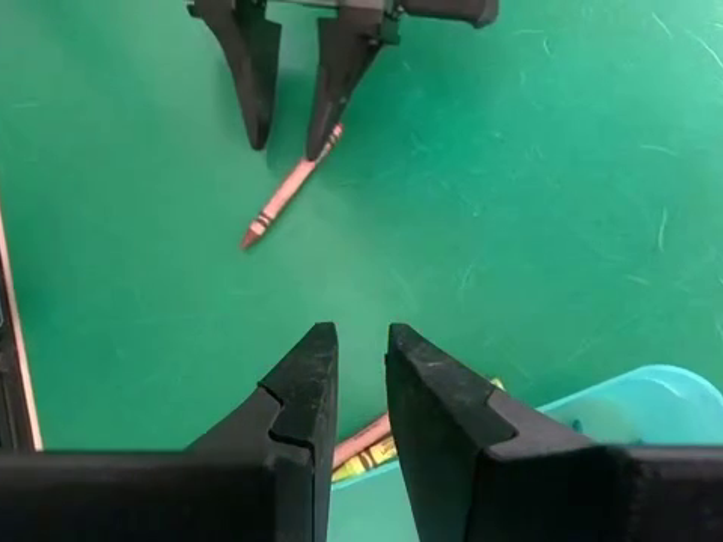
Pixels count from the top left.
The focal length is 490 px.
- nearest pick (the orange crayon at 362,440, point 699,411): Point 699,411
- farther from lens, the light teal tray at 628,414 or point 478,468: The light teal tray at 628,414
- viewer distance to point 217,73: 0.308 m
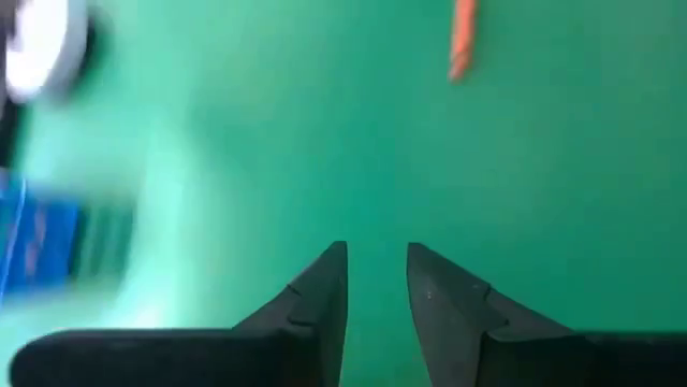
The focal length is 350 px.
- nearest pick (the orange crayon at 463,39, point 170,16): The orange crayon at 463,39
- farther from lens, point 450,56 or point 274,105: Point 274,105
- viewer distance to point 420,198: 0.225 m
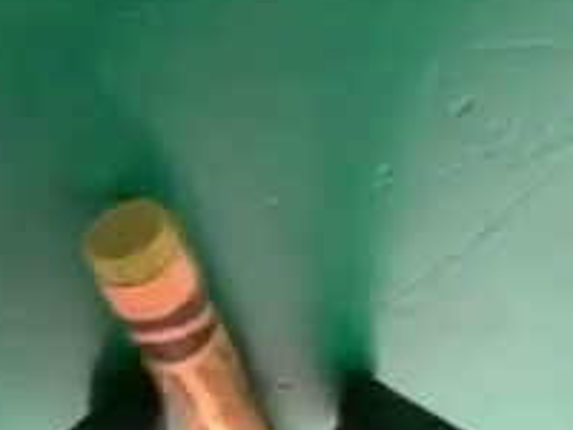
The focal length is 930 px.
- viewer distance to the short yellow-green crayon at 201,397: 0.094 m
